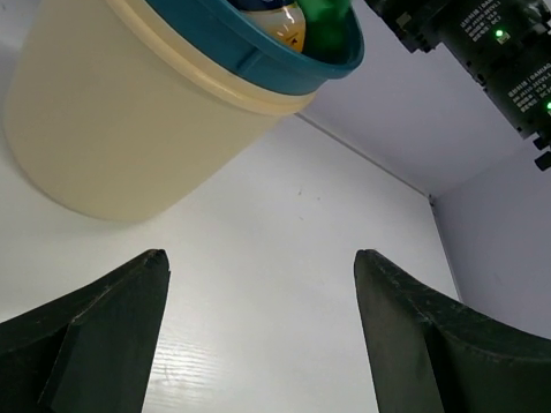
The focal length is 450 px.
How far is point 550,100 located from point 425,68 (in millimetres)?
588

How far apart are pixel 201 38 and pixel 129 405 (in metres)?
0.22

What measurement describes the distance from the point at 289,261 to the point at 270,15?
1.240 feet

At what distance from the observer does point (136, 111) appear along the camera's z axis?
32.4 centimetres

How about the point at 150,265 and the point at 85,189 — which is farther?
the point at 85,189

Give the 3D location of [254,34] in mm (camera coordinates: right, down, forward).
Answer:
(-13, -102, 267)

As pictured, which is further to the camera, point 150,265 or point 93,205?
point 93,205

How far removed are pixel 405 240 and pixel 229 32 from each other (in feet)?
2.35

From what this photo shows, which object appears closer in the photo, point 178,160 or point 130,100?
point 130,100

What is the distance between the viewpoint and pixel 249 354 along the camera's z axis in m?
0.51

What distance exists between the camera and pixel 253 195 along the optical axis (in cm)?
64.8

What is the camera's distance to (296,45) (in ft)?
1.13

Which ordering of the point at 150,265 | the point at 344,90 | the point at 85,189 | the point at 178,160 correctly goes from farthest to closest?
the point at 344,90, the point at 85,189, the point at 178,160, the point at 150,265

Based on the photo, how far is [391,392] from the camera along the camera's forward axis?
106 millimetres

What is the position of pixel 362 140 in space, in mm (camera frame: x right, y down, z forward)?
(187, -142, 968)

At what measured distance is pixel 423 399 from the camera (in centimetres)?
8.1

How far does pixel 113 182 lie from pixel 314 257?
0.36 m

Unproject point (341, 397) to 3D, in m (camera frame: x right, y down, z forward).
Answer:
(0.084, 0.243, 0.571)

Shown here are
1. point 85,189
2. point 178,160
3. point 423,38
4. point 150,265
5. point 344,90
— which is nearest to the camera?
point 150,265

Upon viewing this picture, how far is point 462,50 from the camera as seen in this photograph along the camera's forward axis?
0.30 meters

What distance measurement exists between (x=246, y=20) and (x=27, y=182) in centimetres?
28.7

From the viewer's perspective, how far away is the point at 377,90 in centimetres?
86.2

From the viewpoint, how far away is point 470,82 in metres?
0.86
